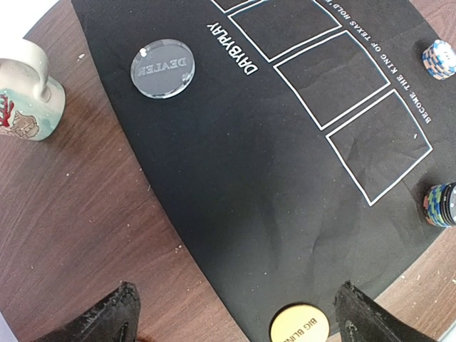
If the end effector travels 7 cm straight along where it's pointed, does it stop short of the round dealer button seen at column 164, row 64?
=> Yep
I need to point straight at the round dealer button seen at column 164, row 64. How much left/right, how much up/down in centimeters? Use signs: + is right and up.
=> -6.8, +9.8
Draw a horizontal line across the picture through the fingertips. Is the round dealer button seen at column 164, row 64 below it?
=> Nope
